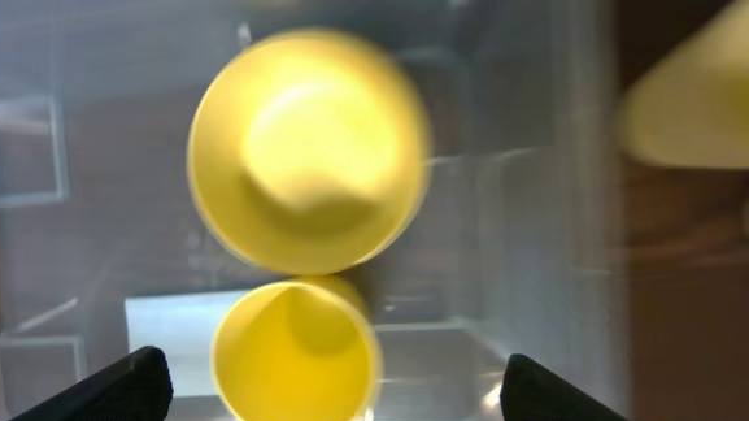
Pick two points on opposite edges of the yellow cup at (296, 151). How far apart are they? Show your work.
Actual size ≈ 11.9 cm
Edge pixels: (188, 146), (425, 157)
Size in pixels = √((425 − 188)² + (157 − 146)²) = 237 px
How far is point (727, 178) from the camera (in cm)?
24.5
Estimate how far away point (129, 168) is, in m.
0.29
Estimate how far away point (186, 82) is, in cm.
28.4
